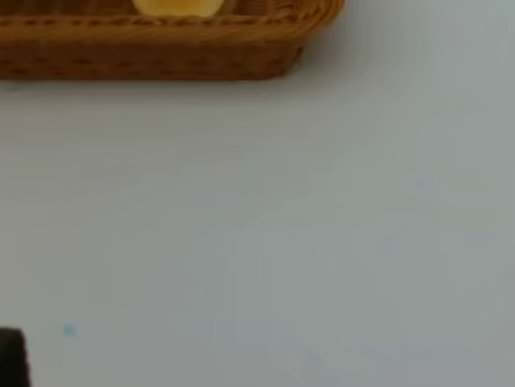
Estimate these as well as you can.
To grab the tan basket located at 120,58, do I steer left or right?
left
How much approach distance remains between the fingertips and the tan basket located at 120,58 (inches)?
15.3
